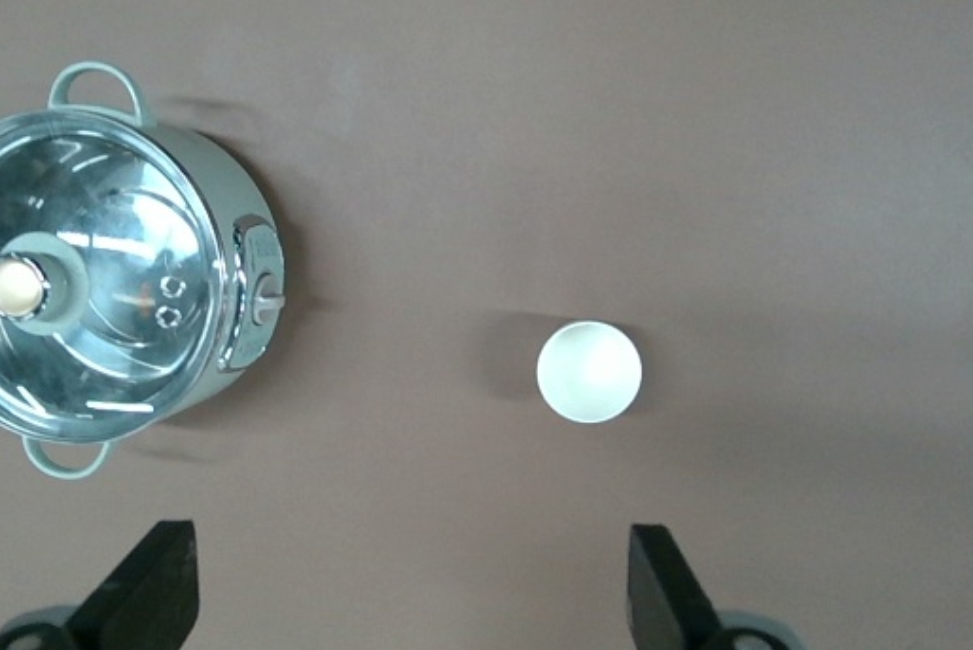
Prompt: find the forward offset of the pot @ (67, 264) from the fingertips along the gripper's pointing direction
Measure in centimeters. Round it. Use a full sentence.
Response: Only counting the approach direction, the pot @ (67, 264) is forward of the fingertip plane by 33 centimeters.

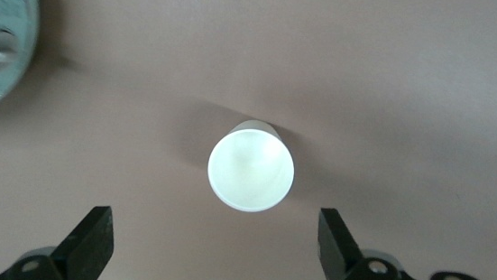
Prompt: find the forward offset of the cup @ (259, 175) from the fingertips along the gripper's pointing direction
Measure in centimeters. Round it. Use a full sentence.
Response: Only counting the approach direction, the cup @ (259, 175) is forward of the fingertip plane by 16 centimeters.

